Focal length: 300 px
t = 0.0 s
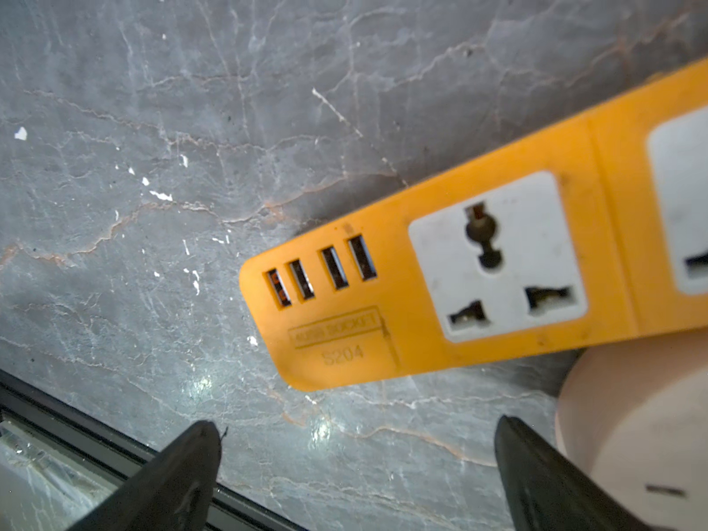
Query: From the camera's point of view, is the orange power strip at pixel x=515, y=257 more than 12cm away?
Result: Nope
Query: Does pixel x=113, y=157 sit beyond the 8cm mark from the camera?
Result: Yep
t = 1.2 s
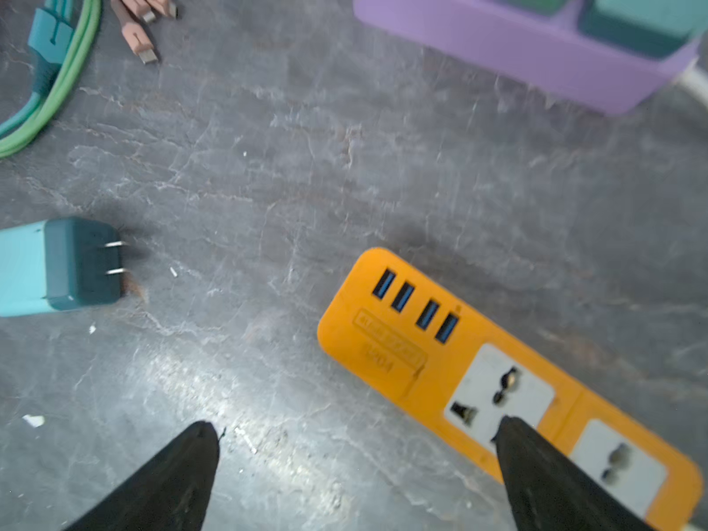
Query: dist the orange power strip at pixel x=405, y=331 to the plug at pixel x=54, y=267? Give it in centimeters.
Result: Roughly 16.3cm in a straight line.
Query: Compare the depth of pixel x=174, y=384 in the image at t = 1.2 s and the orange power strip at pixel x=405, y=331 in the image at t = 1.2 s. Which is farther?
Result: Pixel x=174, y=384 in the image at t = 1.2 s is farther.
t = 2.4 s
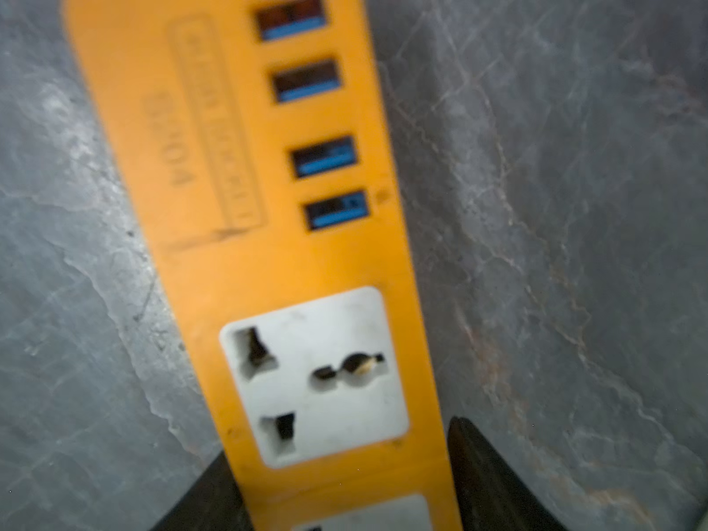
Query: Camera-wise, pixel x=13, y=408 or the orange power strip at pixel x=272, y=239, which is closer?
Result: The orange power strip at pixel x=272, y=239 is closest.
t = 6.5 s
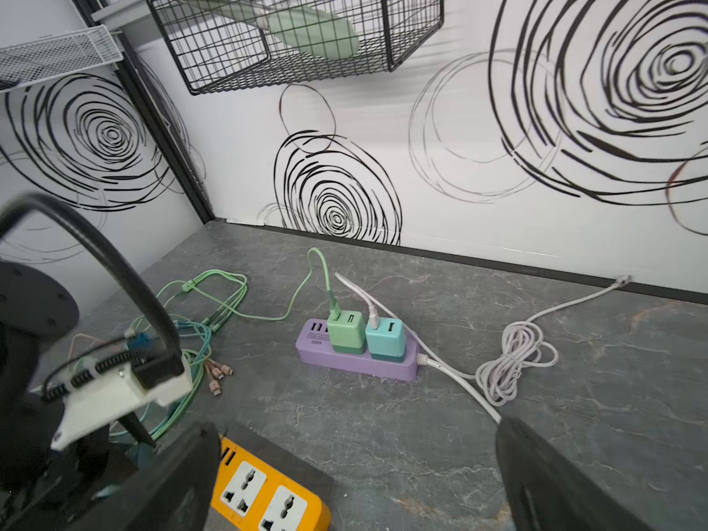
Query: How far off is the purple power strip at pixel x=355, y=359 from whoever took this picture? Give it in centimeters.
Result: Around 36.8cm.
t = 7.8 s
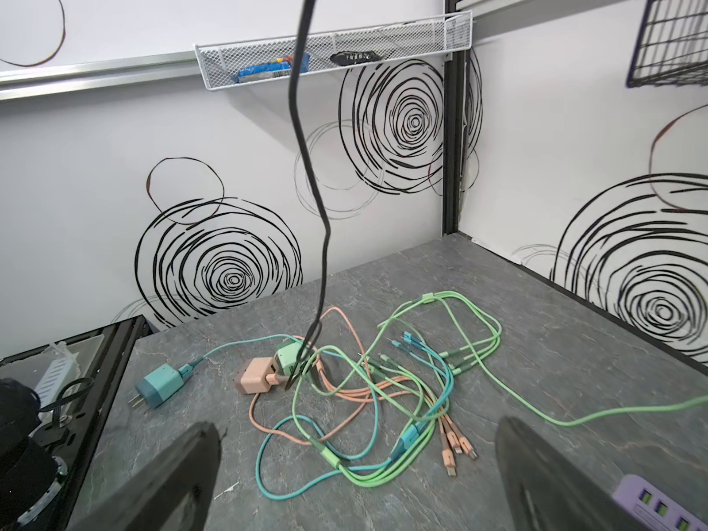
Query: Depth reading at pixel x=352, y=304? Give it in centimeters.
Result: Looks like 54.7cm.
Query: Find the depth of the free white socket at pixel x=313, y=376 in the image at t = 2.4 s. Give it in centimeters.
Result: It's about 6.5cm away.
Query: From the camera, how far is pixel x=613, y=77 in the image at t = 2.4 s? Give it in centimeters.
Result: Roughly 8.4cm.
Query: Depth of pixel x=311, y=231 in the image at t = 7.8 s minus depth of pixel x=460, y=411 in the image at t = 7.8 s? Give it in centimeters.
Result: It's 31.2cm farther away.
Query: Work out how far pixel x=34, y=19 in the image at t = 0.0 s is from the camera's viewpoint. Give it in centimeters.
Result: I'd estimate 13.6cm.
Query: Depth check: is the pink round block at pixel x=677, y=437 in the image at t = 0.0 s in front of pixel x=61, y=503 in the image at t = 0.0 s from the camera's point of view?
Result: Yep
